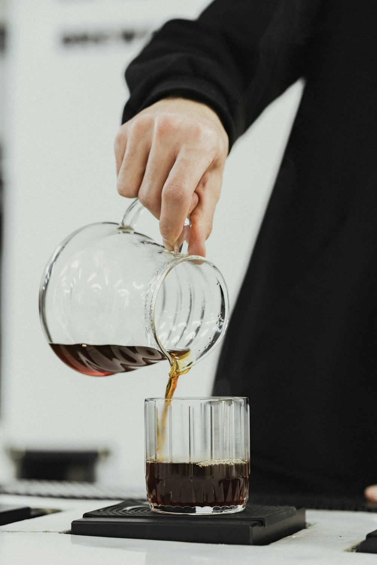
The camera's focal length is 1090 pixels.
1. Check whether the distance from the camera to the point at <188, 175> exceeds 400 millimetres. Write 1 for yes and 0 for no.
1
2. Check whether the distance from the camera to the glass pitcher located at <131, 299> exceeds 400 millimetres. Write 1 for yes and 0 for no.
1
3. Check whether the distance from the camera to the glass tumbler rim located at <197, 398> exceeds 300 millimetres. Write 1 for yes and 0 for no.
1
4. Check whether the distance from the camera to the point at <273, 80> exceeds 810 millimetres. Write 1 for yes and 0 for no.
1
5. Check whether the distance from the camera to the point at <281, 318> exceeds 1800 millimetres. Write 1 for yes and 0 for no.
0
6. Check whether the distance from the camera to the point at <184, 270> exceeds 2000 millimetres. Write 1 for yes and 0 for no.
0
